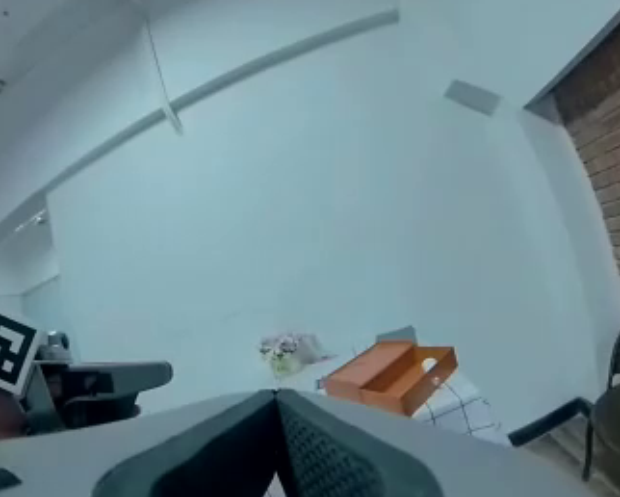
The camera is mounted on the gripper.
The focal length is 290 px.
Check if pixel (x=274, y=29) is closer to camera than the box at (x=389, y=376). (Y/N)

N

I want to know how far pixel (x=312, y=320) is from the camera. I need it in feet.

3.9 feet

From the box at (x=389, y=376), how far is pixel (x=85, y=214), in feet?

5.2 feet

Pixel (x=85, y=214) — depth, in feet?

4.2 feet

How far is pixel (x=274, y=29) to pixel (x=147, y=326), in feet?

5.1 feet

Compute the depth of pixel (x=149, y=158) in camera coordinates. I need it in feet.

4.1 feet

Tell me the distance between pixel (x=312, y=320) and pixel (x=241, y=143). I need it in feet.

2.7 feet

